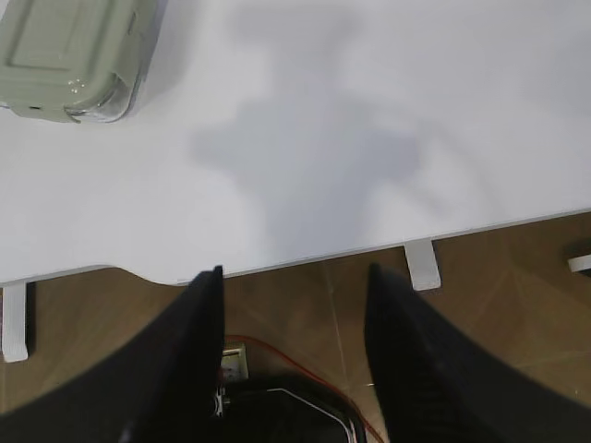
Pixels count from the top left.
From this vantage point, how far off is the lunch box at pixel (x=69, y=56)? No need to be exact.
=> 12 in.
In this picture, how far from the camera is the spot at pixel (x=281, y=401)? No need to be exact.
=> 40 in.
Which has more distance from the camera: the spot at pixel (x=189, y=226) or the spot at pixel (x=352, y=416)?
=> The spot at pixel (x=352, y=416).
